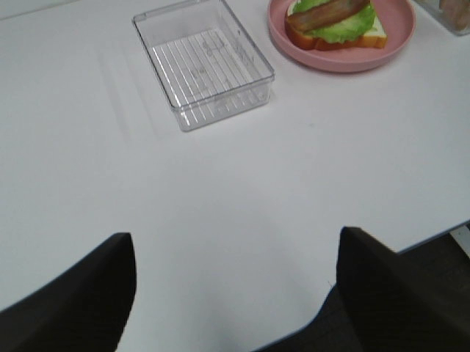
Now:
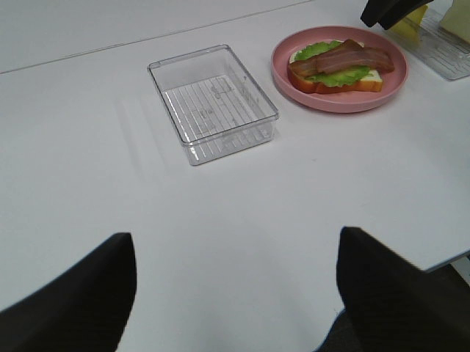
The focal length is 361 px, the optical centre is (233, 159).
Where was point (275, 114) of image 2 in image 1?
[271, 75]
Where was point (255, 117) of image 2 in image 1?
[250, 78]
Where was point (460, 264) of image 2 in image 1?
[459, 234]
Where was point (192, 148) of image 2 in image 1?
[182, 113]
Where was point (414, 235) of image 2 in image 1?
[412, 204]
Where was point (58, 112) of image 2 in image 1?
[37, 71]
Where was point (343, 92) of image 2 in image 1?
[344, 49]
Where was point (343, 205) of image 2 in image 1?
[341, 173]
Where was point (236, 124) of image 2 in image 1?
[229, 85]
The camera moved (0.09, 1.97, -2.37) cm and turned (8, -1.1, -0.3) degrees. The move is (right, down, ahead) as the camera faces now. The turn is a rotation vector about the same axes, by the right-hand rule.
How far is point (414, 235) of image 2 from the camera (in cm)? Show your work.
Match in image 1: (412, 204)
Lens distortion: small
With the camera's turn undone = (412, 204) rotated by (-8, 1.1, 0.3) degrees = (426, 258)
Parallax in y = 258 - 235 = 23 px
Pixels from centre = 258 - 159 = 99 px
Depth = (focal length * move down - pixels from centre * move ahead) / parallax = (361 * 1.97 - 99 * (-2.37)) / 23 = (711.17 - (-234.63)) / 23 = 945.8 / 23 = 41.1 cm
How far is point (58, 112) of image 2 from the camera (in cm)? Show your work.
Match in image 1: (37, 71)
Lens distortion: small
With the camera's turn undone = (37, 71) rotated by (-8, 1.1, 0.3) degrees = (51, 123)
Parallax in y = 123 - 112 = 11 px
Pixels from centre = 123 - 159 = -36 px
Depth = (focal length * move down - pixels from centre * move ahead) / parallax = (361 * 1.97 - (-36) * (-2.37)) / 11 = (711.17 - 85.32) / 11 = 625.85 / 11 = 56.9 cm
